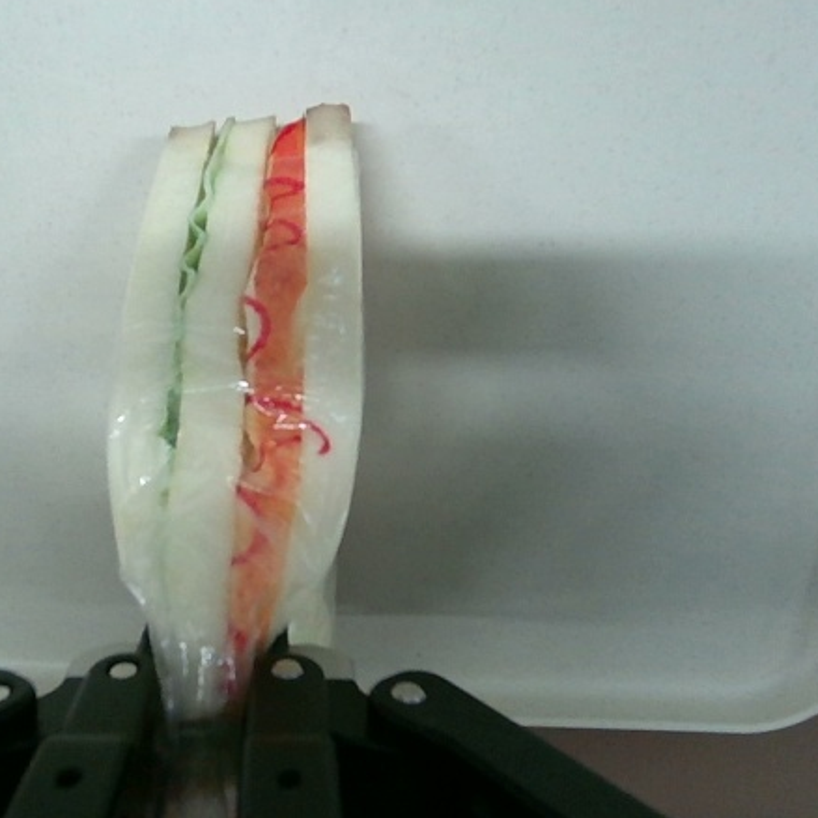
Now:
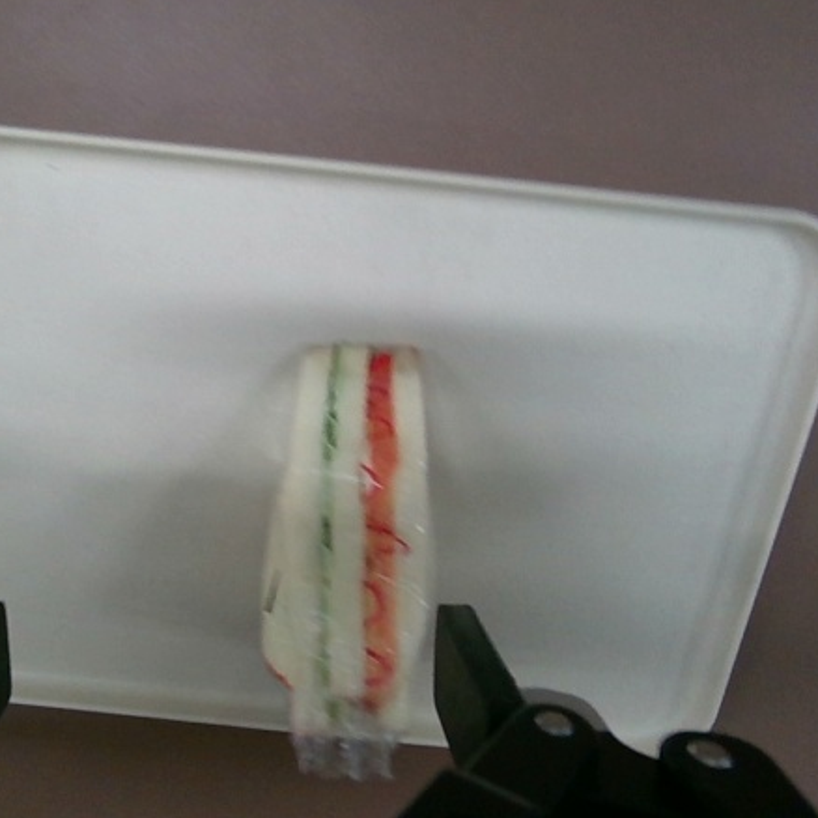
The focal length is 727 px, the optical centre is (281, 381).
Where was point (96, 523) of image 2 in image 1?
out of view
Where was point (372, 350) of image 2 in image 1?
[274, 123]
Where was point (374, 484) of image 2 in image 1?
[263, 328]
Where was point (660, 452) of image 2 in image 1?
[764, 251]
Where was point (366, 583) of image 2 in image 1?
[253, 492]
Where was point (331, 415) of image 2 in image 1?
[197, 223]
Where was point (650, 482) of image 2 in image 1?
[749, 303]
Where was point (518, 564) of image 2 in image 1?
[543, 454]
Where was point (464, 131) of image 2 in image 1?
out of view
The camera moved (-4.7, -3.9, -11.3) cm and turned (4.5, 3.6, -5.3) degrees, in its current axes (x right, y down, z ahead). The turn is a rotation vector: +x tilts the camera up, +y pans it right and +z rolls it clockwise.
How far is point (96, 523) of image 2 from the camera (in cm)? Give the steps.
Match in image 1: out of view, so can't triangulate
Depth by eye ≈ 33.2 cm
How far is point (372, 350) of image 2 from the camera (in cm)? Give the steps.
Match in image 1: (274, 123)
Lens distortion: small
Corrected for the turn = (274, 123) rotated by (-4.5, -3.6, 5.3) degrees = (250, 184)
Disparity in y = 184 − 350 = -166 px
Pixels from centre = 184 − 381 = -197 px
Depth = (focal length × move down − pixels from centre × move ahead) / disparity = (727 × (-3.9) − (-197) × (-11.3)) / (-166) = (-2835.3 − 2226.1) / (-166) = -5061.4 / (-166) = 30.5 cm
